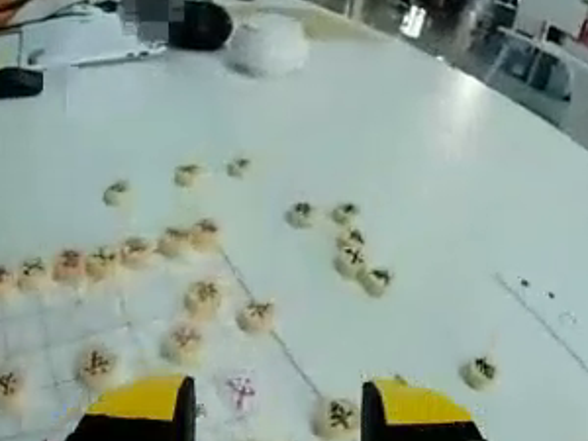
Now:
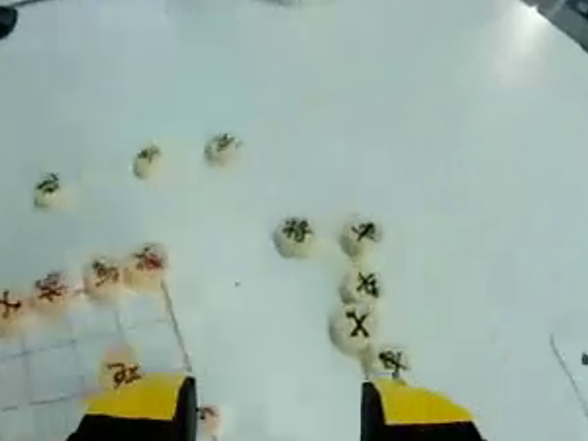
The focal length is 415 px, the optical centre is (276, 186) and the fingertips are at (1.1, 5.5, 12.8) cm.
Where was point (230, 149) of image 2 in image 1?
[245, 166]
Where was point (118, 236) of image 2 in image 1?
[176, 218]
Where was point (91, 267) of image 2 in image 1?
[165, 233]
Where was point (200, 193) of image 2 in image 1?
[229, 193]
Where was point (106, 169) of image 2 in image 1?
[150, 178]
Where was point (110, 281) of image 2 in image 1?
[182, 243]
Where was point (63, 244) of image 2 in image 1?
[135, 223]
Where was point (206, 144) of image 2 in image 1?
[228, 163]
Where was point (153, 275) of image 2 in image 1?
[212, 239]
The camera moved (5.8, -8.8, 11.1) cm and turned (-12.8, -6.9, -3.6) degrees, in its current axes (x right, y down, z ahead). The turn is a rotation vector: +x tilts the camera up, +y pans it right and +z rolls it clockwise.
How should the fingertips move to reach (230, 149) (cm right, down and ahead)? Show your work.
Same point in image 1: (245, 166)
Lens distortion: small
Corrected for the turn = (245, 166) rotated by (12.8, 6.9, 3.6) degrees = (299, 70)
Shift in y = 70 - 149 = -79 px
Pixels from centre = 70 - 186 = -116 px
Depth = (focal length · move down - pixels from centre · move ahead) / shift = (415 · (-8.8) - (-116) · 11.1) / (-79) = (-3652 - (-1287.6)) / (-79) = -2364.4 / (-79) = 29.9 cm
Right of the camera = (x - centre x) · depth / focal length = (230 - 276) · 29.9 / 415 = -3.3 cm
Down from the camera = (y - centre y) · depth / focal length = (149 - 186) · 29.9 / 415 = -2.7 cm
From the fingertips = (right, down, depth) - fingertips = (-3.3, -2.7, 29.9) - (1.1, 5.5, 12.8) = (-4.4, -8.2, 17.1) cm
Between the fingers? no
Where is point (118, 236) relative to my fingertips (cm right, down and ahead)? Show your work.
Same point in image 1: (176, 218)
Lens distortion: small
Corrected for the turn = (176, 218) rotated by (12.8, 6.9, 3.6) degrees = (228, 120)
Shift in y = 120 - 236 = -116 px
Pixels from centre = 120 - 186 = -66 px
Depth = (focal length · move down - pixels from centre · move ahead) / shift = (415 · (-8.8) - (-66) · 11.1) / (-116) = (-3652 - (-732.6)) / (-116) = -2919.4 / (-116) = 25.2 cm
Right of the camera ≈ -10.2 cm
Down from the camera ≈ 3.2 cm
From the fingertips = (right, down, depth) - fingertips = (-10.2, 3.2, 25.2) - (1.1, 5.5, 12.8) = (-11.3, -2.3, 12.4) cm
Between the fingers? no
